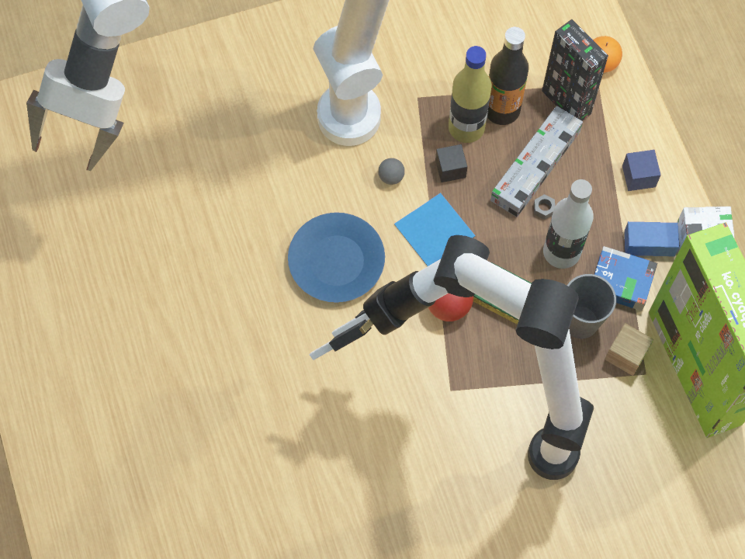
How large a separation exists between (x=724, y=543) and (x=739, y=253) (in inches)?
17.79

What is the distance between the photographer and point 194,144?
7.957ft

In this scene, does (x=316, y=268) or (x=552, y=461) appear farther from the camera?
(x=316, y=268)

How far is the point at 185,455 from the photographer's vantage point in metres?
2.234

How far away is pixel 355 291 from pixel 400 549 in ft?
1.326

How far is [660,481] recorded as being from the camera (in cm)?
222.1

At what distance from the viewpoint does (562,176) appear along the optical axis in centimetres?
240.6

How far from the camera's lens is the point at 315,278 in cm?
233.4

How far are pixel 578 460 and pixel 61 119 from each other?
998mm

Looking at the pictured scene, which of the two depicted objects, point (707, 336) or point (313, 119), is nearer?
point (707, 336)

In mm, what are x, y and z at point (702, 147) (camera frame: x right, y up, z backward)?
(720, 288, -3254)

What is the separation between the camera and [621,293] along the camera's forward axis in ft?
7.544

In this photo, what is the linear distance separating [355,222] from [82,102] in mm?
500

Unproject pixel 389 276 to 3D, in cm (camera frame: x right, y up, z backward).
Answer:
(2.7, 0.4, -234.1)

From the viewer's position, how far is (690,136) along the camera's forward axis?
326.3 cm

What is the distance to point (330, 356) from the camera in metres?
2.292

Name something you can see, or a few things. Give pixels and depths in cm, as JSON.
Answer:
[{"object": "box", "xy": [626, 276], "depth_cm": 231.0}, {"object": "nut", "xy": [544, 200], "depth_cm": 237.8}]

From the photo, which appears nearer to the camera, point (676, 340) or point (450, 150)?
point (676, 340)
